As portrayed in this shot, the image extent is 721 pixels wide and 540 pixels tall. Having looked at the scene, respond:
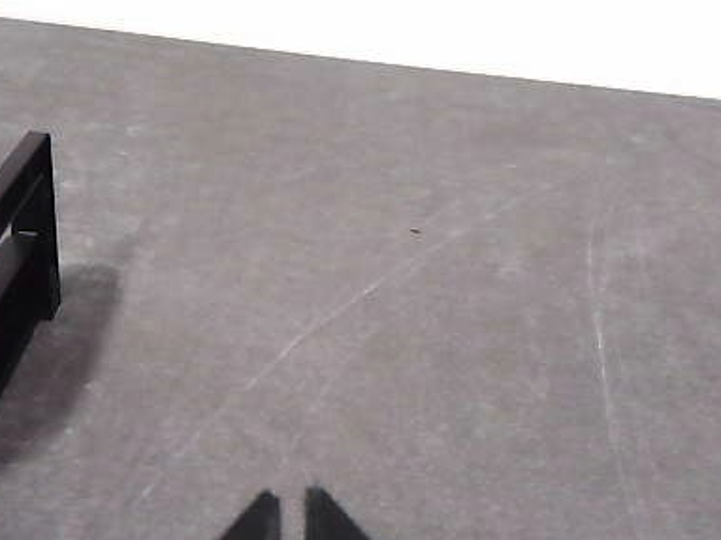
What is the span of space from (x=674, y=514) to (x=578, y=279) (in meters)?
0.160

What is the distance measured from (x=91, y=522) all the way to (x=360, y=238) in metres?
0.229

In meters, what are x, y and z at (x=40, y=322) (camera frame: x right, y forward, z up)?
(-0.133, 0.345, -0.022)

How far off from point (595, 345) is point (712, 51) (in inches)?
16.54

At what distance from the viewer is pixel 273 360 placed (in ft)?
1.137

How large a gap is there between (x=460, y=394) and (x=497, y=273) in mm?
107

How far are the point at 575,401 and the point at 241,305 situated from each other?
14.8 centimetres

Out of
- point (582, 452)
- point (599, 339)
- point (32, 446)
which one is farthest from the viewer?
point (599, 339)

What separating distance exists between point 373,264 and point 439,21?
13.49 inches

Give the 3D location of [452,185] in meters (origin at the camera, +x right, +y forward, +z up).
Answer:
(0.055, 0.524, 0.051)

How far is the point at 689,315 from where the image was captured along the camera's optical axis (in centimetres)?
42.8

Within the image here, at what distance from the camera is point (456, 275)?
1.408 ft

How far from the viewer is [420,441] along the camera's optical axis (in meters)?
0.317

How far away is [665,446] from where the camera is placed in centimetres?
33.7

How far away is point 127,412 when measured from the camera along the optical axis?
306mm

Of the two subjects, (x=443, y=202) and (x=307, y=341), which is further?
(x=443, y=202)

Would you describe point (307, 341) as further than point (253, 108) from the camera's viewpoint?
No

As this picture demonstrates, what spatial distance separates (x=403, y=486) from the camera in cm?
29.5

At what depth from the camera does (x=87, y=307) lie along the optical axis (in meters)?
0.359

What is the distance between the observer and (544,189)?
1.764ft

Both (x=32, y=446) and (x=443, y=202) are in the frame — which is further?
(x=443, y=202)

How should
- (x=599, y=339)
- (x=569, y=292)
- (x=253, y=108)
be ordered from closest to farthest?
(x=599, y=339) → (x=569, y=292) → (x=253, y=108)

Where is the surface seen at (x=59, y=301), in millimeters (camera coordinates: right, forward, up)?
(-129, 355, -14)
